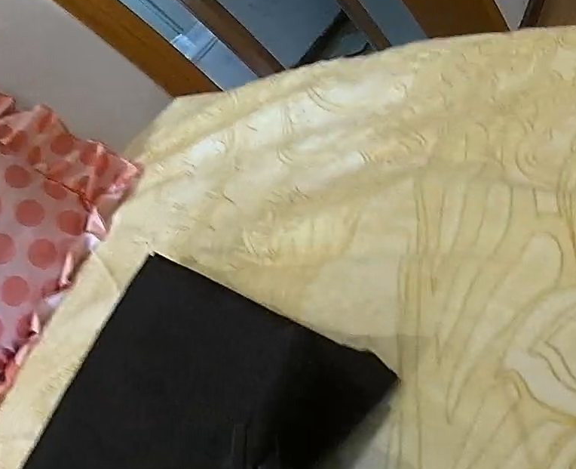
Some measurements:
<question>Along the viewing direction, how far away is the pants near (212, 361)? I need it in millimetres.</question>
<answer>168 mm.</answer>
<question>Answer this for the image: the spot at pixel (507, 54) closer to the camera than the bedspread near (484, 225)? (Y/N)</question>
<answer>N.</answer>
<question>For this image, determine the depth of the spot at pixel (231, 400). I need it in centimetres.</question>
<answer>14.9 cm.</answer>
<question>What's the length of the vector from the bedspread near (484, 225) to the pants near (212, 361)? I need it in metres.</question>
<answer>0.108 m.</answer>
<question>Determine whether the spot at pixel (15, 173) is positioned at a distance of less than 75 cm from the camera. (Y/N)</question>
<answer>Y.</answer>
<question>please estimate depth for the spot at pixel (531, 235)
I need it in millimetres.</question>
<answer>116 mm.</answer>
